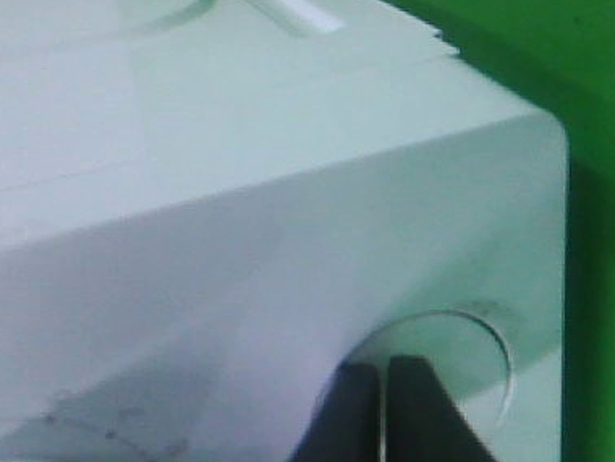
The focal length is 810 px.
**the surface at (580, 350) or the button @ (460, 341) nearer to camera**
The button @ (460, 341)

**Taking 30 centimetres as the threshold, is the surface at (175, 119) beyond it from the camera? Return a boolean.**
False

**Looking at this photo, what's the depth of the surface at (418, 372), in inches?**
Roughly 4.4 inches

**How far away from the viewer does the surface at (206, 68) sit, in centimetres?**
Roughly 13.9 centimetres

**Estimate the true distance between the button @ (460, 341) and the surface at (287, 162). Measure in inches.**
Roughly 1.5 inches

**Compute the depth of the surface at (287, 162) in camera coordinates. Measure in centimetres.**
Roughly 10.8 centimetres

